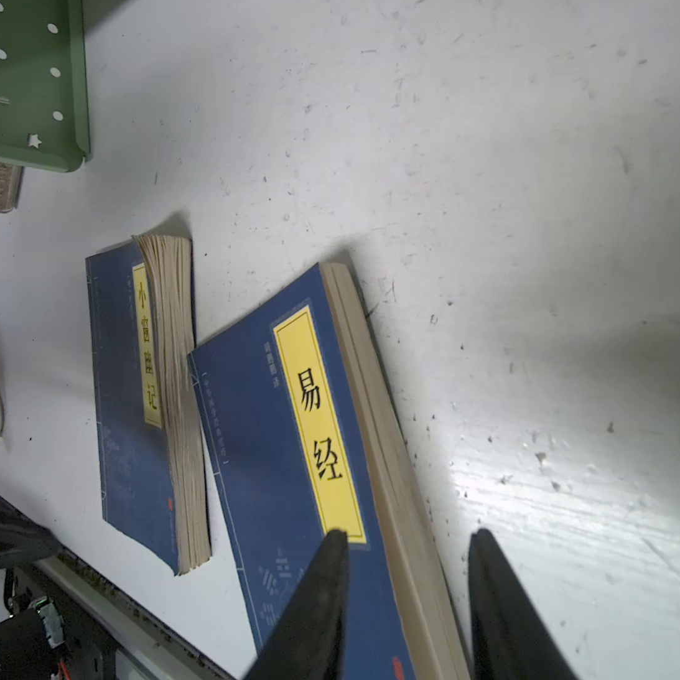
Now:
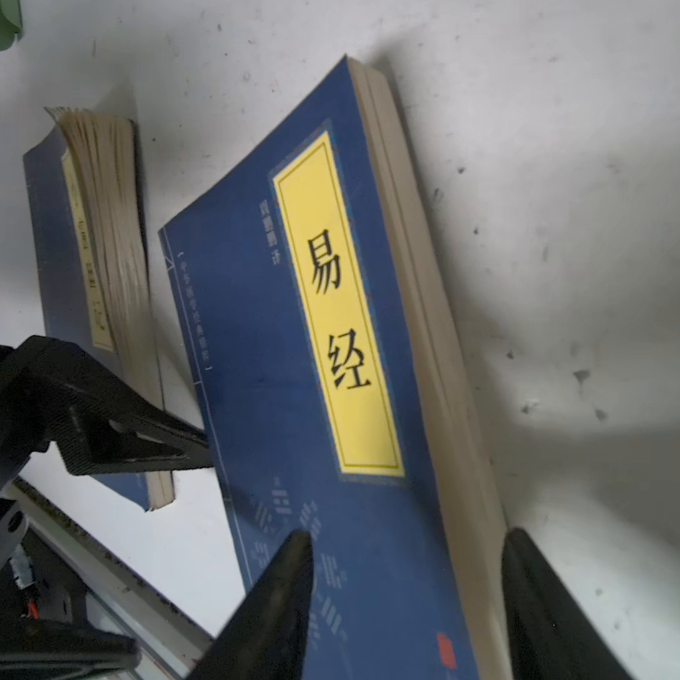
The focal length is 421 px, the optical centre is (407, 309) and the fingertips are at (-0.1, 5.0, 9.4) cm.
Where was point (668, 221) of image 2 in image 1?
[590, 350]
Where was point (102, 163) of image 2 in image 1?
[167, 274]
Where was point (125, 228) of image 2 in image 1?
[181, 326]
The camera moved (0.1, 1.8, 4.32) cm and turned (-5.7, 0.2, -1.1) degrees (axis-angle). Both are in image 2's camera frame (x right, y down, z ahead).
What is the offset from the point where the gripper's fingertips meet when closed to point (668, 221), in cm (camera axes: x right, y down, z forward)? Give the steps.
Same point in image 1: (590, 350)
Lens distortion: small, but non-square pixels can throw off triangulation
Estimated depth ~ 9.2 cm
Right of the camera = (x - centre x) * depth / focal length = (668 - 407) * 9.2 / 421 = 5.7 cm
Down from the camera = (y - centre y) * depth / focal length = (221 - 309) * 9.2 / 421 = -1.9 cm
From the fingertips = (right, down, depth) - fingertips = (5.7, -1.9, 9.2) - (-0.1, 5.0, 9.4) = (5.8, -6.9, -0.2) cm
If I closed now, would that point be between the fingertips? no
